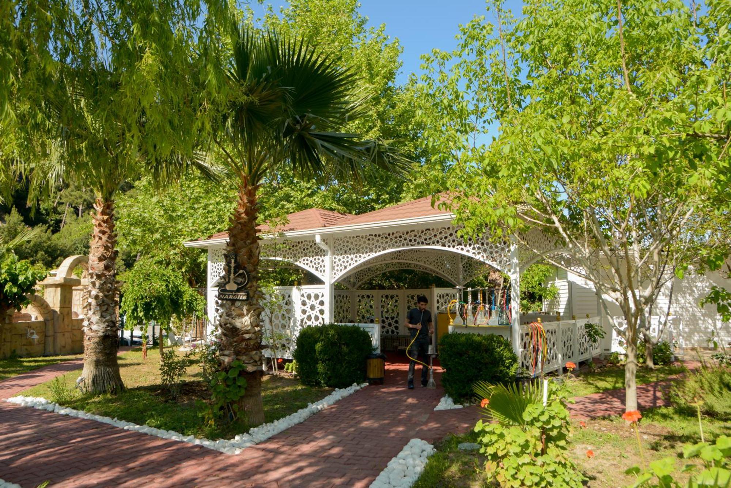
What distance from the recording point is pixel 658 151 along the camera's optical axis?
477cm

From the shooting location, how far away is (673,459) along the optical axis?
9.62 ft

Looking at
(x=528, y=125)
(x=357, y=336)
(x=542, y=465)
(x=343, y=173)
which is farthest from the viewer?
(x=357, y=336)

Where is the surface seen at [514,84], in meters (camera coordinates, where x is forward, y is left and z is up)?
(7.85, -2.22, 2.37)

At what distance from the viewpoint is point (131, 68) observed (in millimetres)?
4336

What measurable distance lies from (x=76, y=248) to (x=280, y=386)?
2420 centimetres

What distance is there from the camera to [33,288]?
48.0 feet

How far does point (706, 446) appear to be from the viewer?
9.17 ft

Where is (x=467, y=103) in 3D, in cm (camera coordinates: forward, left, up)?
(764, -147, 203)

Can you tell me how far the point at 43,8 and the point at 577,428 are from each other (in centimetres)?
700

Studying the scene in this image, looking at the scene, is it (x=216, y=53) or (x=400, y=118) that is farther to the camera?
(x=400, y=118)

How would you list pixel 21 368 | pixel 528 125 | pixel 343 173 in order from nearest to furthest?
pixel 528 125, pixel 343 173, pixel 21 368

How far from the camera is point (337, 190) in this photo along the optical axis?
19578mm

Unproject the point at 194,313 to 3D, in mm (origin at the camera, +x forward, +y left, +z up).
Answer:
(14469, 4676, -1895)

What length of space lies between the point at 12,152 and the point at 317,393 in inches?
251

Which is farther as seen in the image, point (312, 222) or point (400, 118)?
point (400, 118)

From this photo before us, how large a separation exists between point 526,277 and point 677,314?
14.3 ft

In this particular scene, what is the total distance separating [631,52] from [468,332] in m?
5.05

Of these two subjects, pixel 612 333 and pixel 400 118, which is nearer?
pixel 612 333

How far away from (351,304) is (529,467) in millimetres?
11589

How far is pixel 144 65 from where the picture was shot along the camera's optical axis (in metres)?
4.20

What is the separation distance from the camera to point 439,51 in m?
8.10

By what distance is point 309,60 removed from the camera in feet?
21.3
